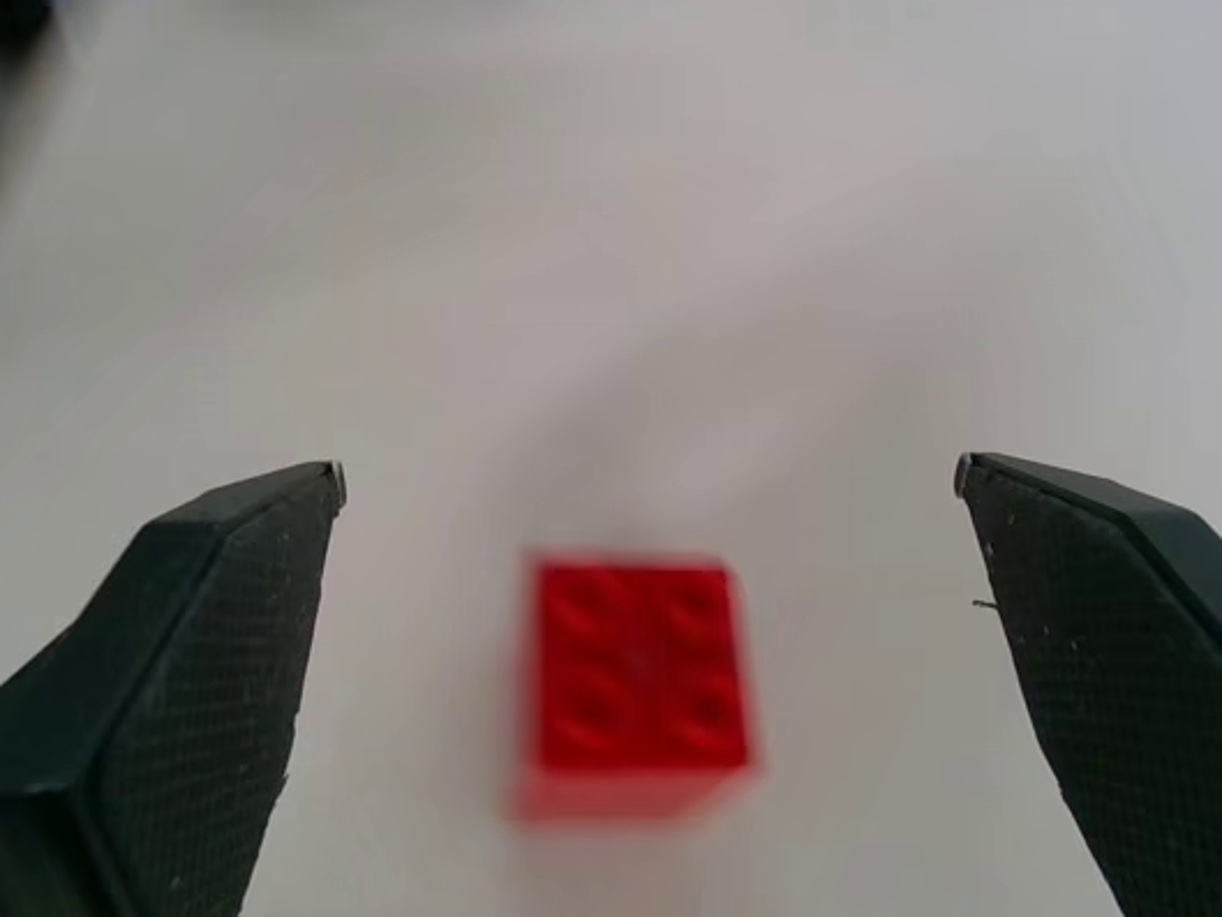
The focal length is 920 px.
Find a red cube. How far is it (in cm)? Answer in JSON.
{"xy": [634, 682], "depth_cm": 12.8}
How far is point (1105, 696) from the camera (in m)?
0.075
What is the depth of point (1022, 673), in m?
0.091
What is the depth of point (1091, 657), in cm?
7.7
